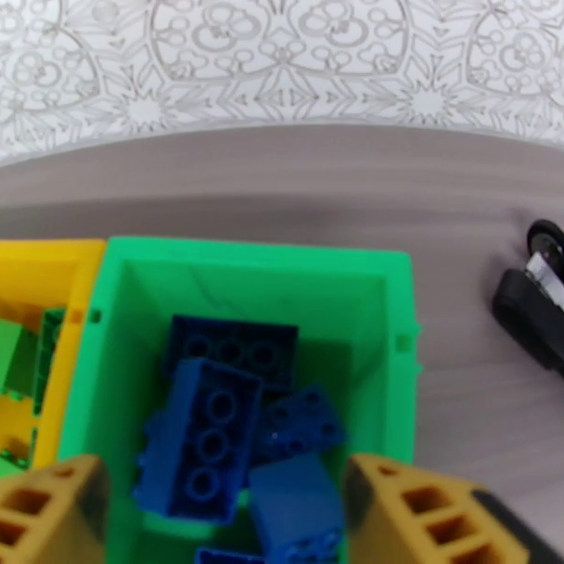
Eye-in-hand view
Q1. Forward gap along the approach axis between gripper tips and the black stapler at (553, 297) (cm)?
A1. 8.4 cm.

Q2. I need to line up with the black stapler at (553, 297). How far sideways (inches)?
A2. Right by 7.3 in.

